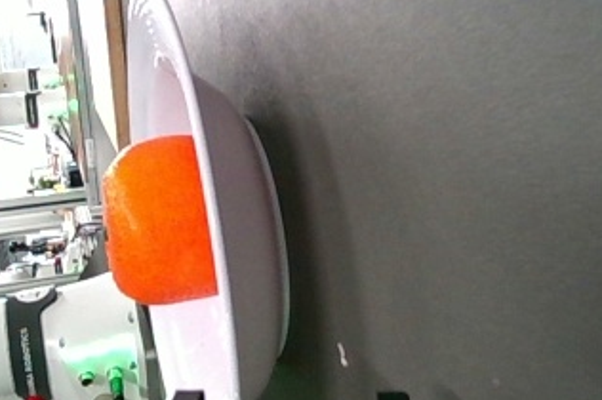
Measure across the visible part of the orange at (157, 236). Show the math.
Physical span: about 6.1 cm
Edge pixels: (144, 140), (167, 303)
Span in pixels = sqrt((167 - 144)^2 + (303 - 140)^2) = 165 px
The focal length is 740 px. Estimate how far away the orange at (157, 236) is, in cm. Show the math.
Depth = focal length * physical span / span in pixels = 740 * 6.1 / 165 = 27.4 cm
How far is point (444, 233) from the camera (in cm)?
15.3
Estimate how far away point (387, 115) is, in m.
0.172
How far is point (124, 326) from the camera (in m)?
0.815
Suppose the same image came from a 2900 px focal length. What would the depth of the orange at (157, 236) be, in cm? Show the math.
Depth = focal length * physical span / span in pixels = 2900 * 6.1 / 165 = 107.2 cm
